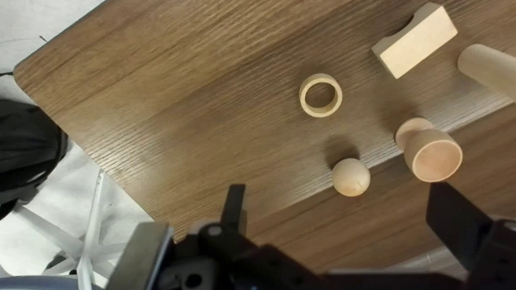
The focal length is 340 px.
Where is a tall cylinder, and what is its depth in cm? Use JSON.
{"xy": [507, 75], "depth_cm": 26.3}
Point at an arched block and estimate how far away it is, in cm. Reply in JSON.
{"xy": [416, 40], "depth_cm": 28.9}
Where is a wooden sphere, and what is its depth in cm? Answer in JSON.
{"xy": [350, 176], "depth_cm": 35.2}
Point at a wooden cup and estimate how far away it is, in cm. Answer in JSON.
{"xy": [436, 156], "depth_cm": 32.7}
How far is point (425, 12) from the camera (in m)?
0.288
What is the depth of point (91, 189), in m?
1.235
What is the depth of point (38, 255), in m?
1.355
